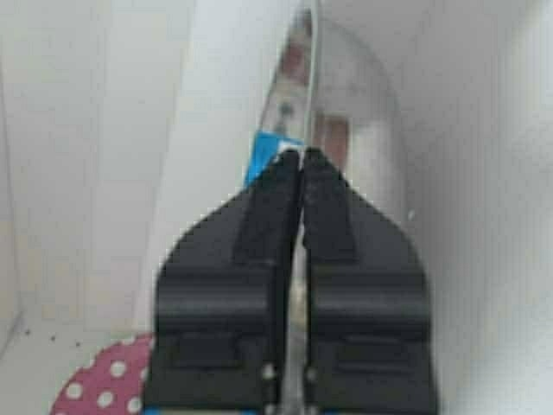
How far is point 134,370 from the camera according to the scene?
61.3cm

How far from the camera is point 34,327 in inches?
23.79

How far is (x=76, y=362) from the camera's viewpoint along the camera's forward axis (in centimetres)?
60.6

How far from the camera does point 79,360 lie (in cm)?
60.7

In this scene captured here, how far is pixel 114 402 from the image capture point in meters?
0.592
